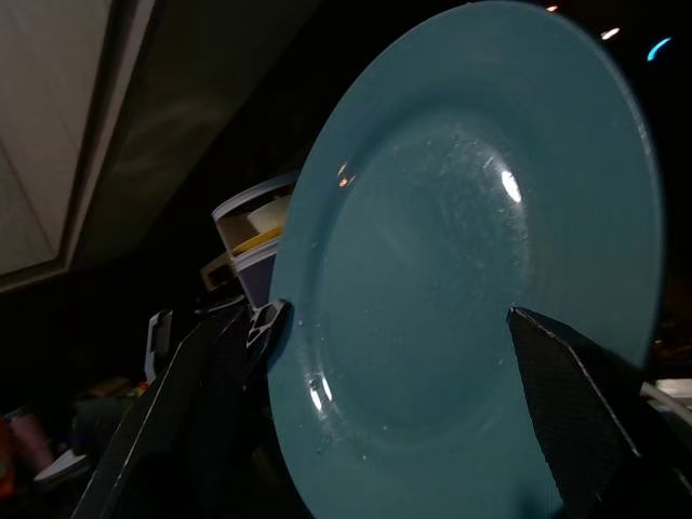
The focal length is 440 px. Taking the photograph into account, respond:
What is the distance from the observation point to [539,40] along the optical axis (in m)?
0.131

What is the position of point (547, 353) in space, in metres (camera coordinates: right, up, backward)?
(0.041, -0.021, -0.088)

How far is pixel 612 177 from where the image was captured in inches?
4.06

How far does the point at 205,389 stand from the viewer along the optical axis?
0.249 feet

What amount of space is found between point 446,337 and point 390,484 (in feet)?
0.192

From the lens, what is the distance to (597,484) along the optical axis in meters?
0.070

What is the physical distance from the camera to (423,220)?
0.183 meters

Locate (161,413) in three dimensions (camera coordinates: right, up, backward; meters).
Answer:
(-0.029, -0.026, -0.069)

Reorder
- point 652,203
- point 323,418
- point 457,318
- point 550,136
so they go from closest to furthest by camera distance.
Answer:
point 652,203, point 550,136, point 457,318, point 323,418

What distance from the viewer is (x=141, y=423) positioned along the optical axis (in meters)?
0.068

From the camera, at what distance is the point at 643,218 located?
9.5 cm

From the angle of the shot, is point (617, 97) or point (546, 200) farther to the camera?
point (546, 200)

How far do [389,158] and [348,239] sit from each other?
48 millimetres

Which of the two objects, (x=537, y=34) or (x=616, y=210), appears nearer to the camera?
(x=616, y=210)

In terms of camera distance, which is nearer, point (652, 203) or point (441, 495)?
point (652, 203)

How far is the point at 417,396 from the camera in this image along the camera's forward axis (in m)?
0.165

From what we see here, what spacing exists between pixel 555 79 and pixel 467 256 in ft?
0.206

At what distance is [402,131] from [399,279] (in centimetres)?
6.9

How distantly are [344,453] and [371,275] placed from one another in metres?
0.081

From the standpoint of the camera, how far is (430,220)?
178 mm

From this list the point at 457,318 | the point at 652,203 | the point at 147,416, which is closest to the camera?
the point at 147,416

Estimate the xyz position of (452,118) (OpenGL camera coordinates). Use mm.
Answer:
(42, 52, -173)

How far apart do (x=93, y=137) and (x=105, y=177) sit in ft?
0.333
